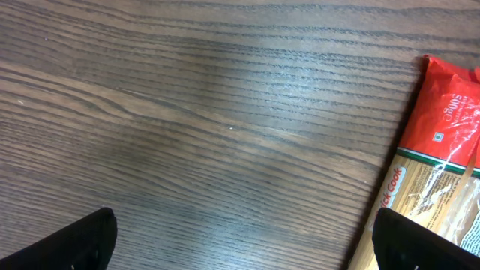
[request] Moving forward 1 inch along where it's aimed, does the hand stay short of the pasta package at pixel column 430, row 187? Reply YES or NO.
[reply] YES
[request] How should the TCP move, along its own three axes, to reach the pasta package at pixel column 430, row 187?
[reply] 130 mm to the right, then 31 mm down, then 62 mm forward
